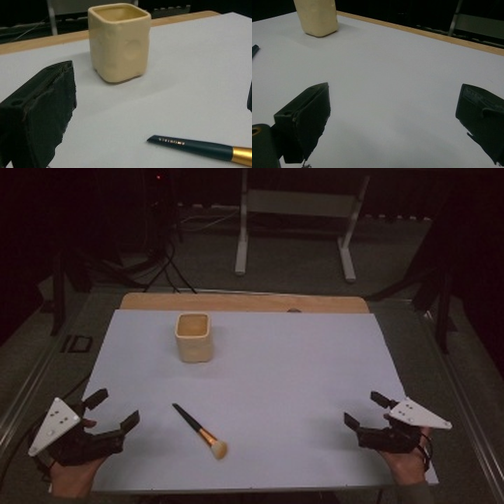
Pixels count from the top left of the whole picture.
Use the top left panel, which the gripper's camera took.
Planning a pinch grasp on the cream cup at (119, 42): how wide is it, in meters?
Somewhere near 0.098 meters.
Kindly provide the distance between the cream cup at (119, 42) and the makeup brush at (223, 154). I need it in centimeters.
They're about 19.8 centimeters apart.
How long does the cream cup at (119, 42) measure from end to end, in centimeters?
Probably 13.9 centimeters.
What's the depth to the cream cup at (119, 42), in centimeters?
Maybe 30.8 centimeters.
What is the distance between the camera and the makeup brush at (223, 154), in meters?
Looks like 0.238 meters.
